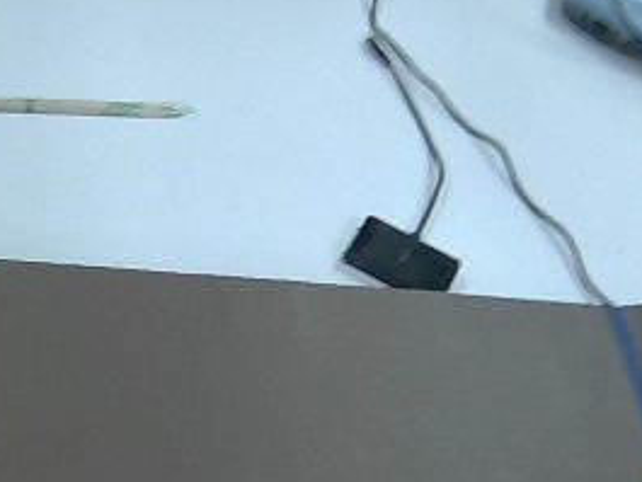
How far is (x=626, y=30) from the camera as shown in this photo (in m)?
0.95

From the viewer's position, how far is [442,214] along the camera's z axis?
0.78m

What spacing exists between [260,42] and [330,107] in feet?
0.25

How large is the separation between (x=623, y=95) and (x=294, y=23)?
27.6cm

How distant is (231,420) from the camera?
544 millimetres

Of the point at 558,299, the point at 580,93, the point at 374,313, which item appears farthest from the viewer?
the point at 580,93

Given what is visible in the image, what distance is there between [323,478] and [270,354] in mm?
73

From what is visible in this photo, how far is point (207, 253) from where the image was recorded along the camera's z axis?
2.243 ft

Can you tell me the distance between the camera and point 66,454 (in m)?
0.50

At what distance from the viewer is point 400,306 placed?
2.100 ft

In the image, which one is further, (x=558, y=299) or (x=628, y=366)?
(x=558, y=299)

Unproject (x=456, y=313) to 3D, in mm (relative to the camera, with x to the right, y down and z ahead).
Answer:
(76, 42, 654)

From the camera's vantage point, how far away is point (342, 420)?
0.57 meters

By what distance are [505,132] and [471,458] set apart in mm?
344

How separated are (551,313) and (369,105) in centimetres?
22.5

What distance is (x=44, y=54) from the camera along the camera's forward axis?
2.472ft

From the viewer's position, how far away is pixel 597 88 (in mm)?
942

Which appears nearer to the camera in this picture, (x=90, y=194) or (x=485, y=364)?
(x=485, y=364)

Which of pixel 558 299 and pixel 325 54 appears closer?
pixel 558 299

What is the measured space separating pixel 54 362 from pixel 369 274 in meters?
0.24

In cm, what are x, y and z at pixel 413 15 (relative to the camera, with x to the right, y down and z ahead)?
(7.1, -17.9, 92.6)

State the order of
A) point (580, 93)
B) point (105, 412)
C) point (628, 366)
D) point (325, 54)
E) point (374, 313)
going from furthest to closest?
point (580, 93) > point (325, 54) > point (628, 366) > point (374, 313) > point (105, 412)

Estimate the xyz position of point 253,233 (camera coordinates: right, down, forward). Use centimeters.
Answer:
(-4.3, -0.5, 70.8)
